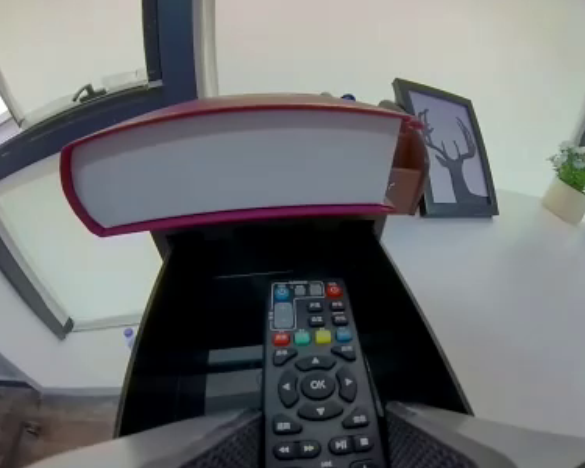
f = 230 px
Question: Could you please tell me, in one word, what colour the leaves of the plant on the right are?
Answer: Green

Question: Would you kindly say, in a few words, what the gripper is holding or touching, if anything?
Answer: A black remote control

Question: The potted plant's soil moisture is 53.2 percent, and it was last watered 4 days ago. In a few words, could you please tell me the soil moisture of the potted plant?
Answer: 53.2 percent

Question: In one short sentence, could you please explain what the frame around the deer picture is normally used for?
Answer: It is used for displaying a picture or photo.

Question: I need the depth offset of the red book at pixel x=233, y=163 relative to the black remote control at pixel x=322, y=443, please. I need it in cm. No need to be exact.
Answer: 5

